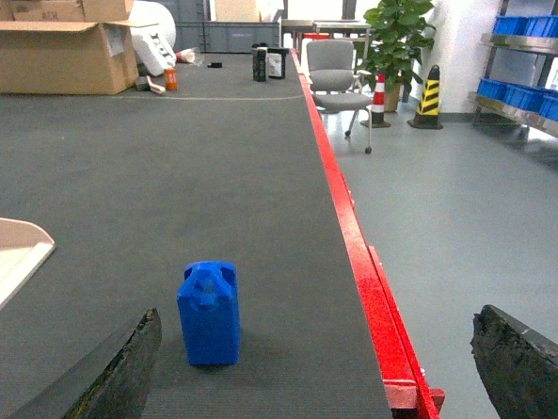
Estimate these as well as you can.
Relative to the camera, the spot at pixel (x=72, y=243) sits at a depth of 527 millimetres.
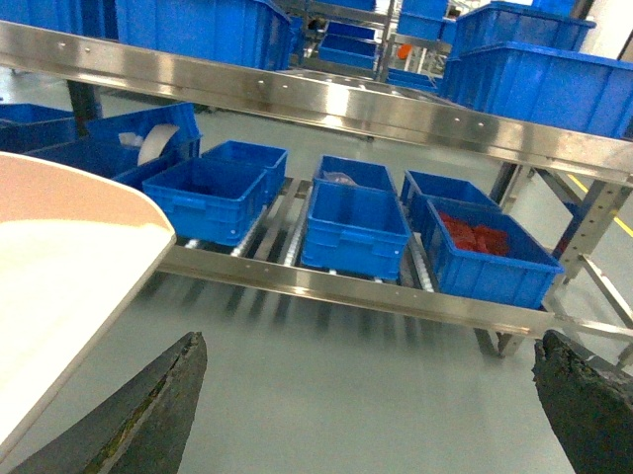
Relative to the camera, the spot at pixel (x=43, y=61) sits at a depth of 965 millimetres.
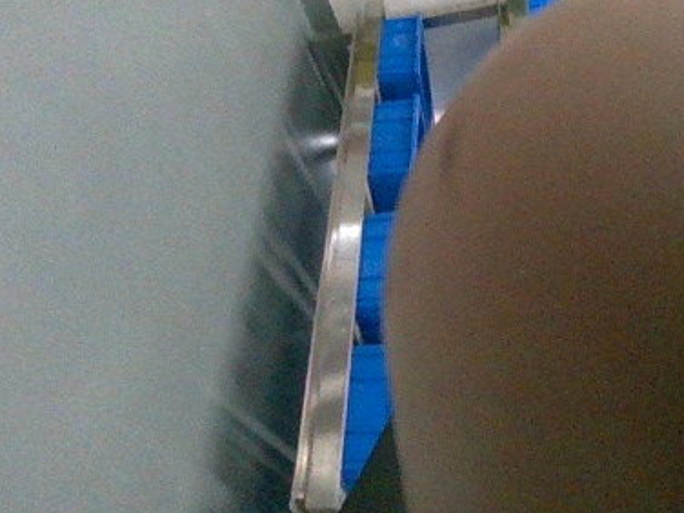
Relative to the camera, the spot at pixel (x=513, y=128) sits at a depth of 74 millimetres.
